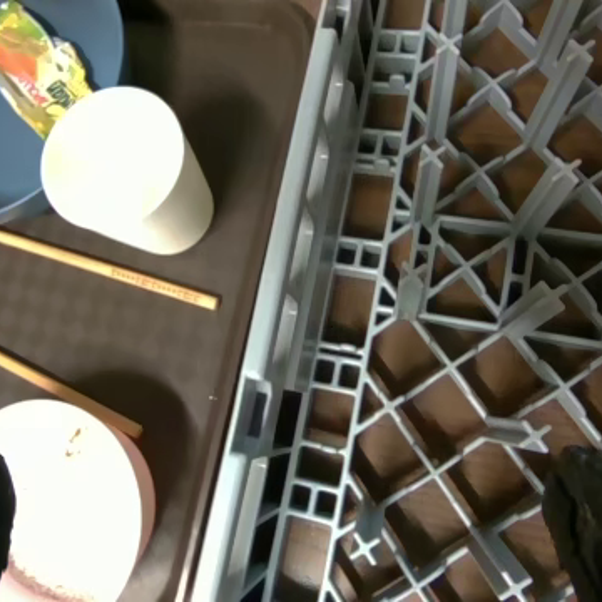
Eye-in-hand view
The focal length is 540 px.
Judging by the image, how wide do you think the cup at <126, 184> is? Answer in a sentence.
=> The cup at <126, 184> is roughly 0.07m across.
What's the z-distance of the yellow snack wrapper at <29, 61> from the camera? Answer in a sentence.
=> The image puts the yellow snack wrapper at <29, 61> at a depth of 0.38m.
